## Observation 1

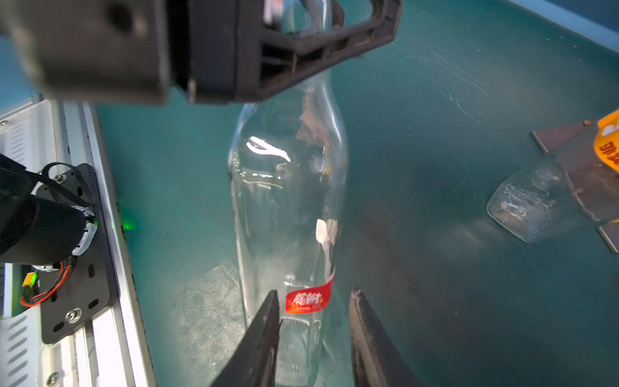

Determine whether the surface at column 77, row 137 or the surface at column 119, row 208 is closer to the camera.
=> surface at column 119, row 208
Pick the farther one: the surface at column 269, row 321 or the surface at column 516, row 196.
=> surface at column 516, row 196
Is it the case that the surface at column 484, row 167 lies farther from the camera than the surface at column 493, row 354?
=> Yes
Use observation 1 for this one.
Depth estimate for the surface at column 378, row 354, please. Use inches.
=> 2.5
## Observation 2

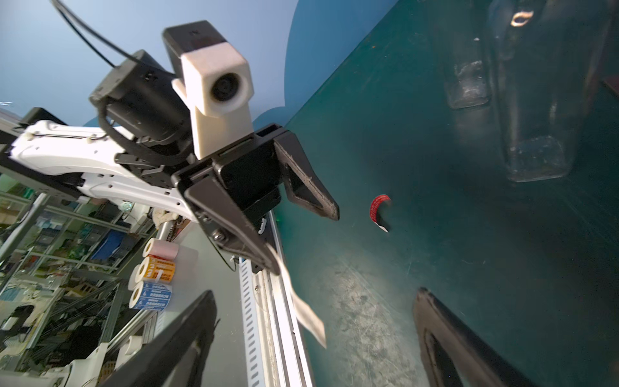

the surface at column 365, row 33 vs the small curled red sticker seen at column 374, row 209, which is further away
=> surface at column 365, row 33
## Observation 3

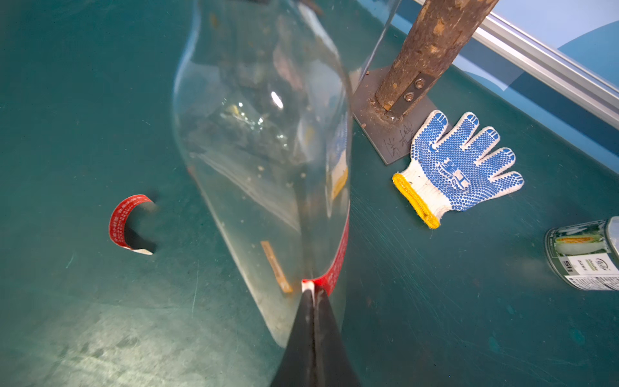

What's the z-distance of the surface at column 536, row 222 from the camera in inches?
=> 12.4
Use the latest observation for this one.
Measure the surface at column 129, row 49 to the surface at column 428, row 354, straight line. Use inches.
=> 19.4
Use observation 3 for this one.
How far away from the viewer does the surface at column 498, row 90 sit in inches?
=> 16.1
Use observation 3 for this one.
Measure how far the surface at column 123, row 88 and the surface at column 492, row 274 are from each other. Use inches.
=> 19.8
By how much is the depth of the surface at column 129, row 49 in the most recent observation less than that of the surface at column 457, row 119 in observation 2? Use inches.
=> 2.2
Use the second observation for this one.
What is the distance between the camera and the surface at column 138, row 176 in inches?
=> 11.5
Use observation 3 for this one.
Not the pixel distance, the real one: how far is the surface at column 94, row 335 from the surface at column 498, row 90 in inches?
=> 25.2
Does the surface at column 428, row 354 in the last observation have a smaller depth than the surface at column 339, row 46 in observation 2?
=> Yes
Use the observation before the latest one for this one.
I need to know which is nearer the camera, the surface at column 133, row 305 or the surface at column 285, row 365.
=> surface at column 285, row 365
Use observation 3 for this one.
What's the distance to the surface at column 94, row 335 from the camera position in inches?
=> 6.9
